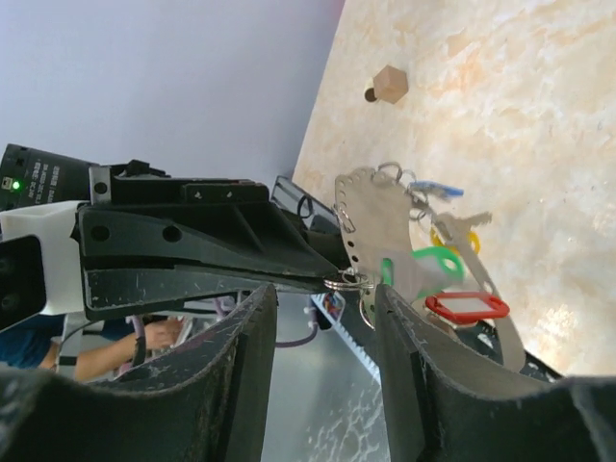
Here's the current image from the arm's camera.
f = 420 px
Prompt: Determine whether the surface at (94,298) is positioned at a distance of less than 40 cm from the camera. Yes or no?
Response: yes

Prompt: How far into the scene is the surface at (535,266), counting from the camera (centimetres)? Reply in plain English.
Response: The surface at (535,266) appears at a camera distance of 32 cm.

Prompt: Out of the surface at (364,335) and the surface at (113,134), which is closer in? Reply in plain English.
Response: In the comparison between the surface at (364,335) and the surface at (113,134), the closer to the camera is the surface at (364,335).

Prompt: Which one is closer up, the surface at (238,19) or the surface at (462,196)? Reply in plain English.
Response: Between the surface at (238,19) and the surface at (462,196), the one more in the foreground is the surface at (462,196).

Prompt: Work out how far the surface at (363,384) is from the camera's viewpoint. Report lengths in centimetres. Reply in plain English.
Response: The camera depth at the surface at (363,384) is 48 cm.

